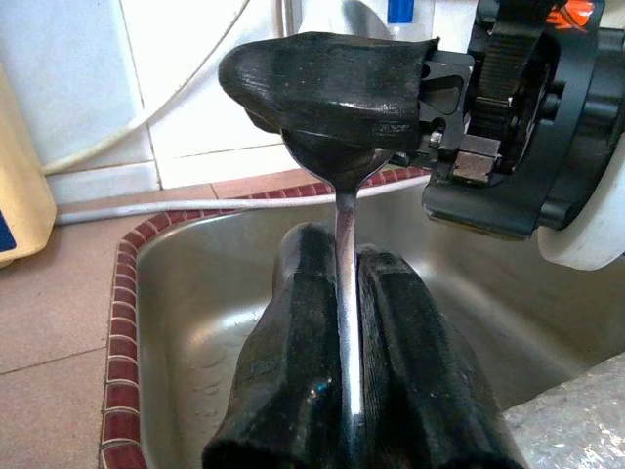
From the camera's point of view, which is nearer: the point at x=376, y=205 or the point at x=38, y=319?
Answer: It's the point at x=38, y=319.
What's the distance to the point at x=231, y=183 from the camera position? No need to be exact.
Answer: I'd say 0.49m.
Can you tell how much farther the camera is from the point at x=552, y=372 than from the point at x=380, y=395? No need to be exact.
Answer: Around 0.34m deeper.
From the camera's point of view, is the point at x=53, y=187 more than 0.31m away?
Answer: Yes.
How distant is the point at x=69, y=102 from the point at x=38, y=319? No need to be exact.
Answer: About 0.24m.
